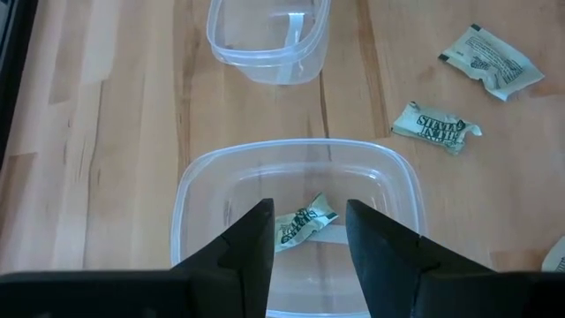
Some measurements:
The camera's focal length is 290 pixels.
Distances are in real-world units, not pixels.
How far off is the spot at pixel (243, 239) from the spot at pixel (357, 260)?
1.6 inches
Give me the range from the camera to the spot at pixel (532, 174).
6.7 inches
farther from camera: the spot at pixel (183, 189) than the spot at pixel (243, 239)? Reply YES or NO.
YES
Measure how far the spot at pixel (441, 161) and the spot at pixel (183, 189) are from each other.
6.7 inches
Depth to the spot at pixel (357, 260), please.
3.6 inches
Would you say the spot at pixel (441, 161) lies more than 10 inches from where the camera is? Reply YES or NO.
NO
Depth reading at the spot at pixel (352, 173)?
7.9 inches
